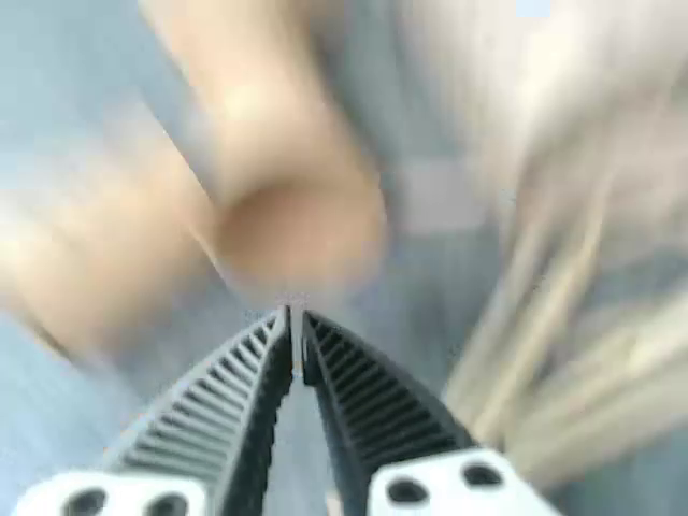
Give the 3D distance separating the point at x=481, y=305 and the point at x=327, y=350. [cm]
around 6.9 cm

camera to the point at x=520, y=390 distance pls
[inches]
around 6.1 in

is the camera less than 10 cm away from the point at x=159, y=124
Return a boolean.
false

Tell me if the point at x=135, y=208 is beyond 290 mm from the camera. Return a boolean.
false

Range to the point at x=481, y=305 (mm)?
around 161 mm

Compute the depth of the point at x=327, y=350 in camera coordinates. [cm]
around 11.3 cm

